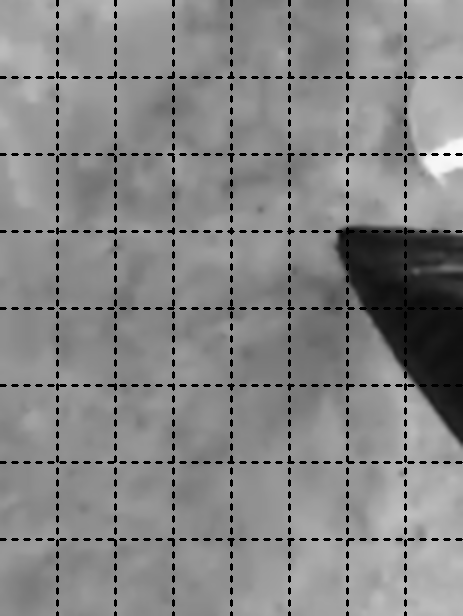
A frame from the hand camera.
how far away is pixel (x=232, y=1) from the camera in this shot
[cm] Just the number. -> 11.4
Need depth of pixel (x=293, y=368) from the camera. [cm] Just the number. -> 12.3
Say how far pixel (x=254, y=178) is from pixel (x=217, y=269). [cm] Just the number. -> 1.2
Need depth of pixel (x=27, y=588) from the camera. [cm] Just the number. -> 11.0
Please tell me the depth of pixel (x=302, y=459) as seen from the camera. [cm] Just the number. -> 12.5
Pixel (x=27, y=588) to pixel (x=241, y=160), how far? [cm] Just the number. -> 5.3
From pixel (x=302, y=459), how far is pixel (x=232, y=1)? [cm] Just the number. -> 5.6
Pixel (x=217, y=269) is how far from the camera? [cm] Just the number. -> 11.7
